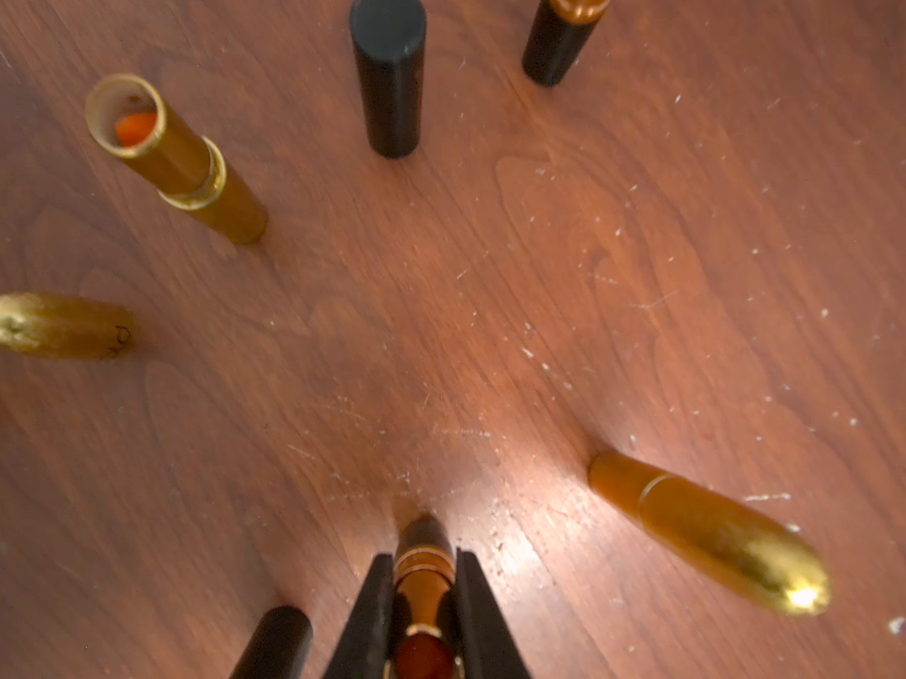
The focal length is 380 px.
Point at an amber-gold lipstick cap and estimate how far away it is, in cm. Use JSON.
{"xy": [177, 159], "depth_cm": 9.2}
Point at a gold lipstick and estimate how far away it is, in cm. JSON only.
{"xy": [41, 323], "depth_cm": 10.8}
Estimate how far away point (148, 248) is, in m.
0.14
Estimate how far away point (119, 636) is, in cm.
13.6
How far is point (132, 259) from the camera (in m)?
0.14
